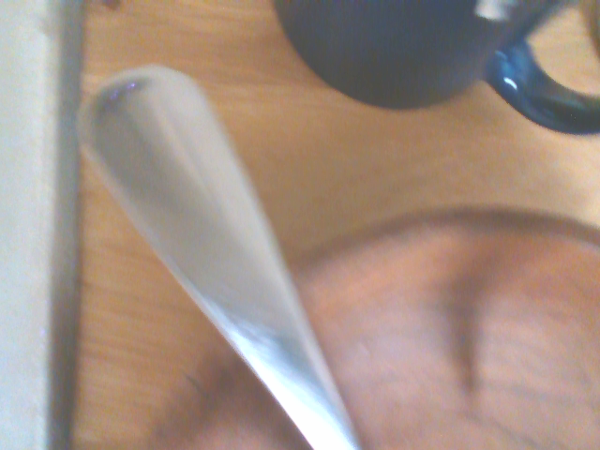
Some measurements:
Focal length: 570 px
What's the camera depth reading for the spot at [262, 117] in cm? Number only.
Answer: 20.4
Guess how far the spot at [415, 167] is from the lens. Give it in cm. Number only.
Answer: 21.2
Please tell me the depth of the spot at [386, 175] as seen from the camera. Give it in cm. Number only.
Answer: 20.9
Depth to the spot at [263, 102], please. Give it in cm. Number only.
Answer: 20.5
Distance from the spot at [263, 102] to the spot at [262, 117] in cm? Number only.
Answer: 0.6
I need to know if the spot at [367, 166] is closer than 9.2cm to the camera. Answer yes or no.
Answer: No
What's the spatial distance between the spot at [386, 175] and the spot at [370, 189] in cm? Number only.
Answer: 0.8
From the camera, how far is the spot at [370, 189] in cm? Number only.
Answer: 20.7
